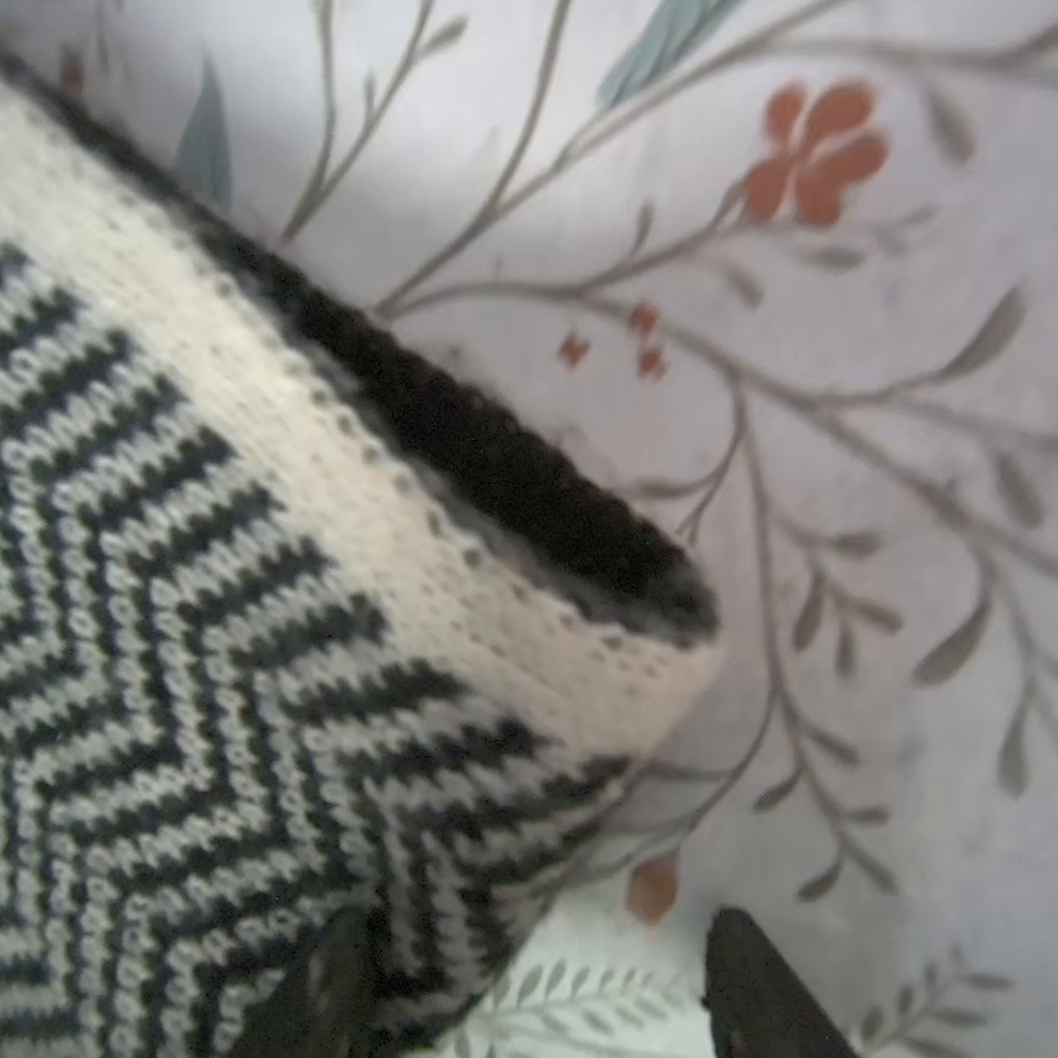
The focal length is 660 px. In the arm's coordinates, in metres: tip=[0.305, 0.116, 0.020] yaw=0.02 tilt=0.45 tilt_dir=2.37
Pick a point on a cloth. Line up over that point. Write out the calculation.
Cloth: pixel (131, 639)
Spot straight below the gripper: (563, 910)
Gap right in the picture ≈ -0.066 m
Gap up in the picture ≈ 0.039 m
Picture right, in the arm's axes = (cos(yaw), sin(yaw)) = (cos(0.02), sin(0.02)) = (1.000, 0.020)
Picture up, in the arm's axes = (-sin(yaw), cos(yaw)) = (-0.020, 1.000)
Move = gap right × picture right + gap up × picture up = -0.066 × (1.000, 0.020) + 0.039 × (-0.020, 1.000) = (-0.067, 0.038) m
Target = tip + move = (0.305, 0.116) + (-0.067, 0.038) = (0.238, 0.154) m
Distance to move = √((-0.067)² + 0.038²) = 0.077 m
Lined up already (within 0.02 m)? 0.077 ≥ 0.02, so no
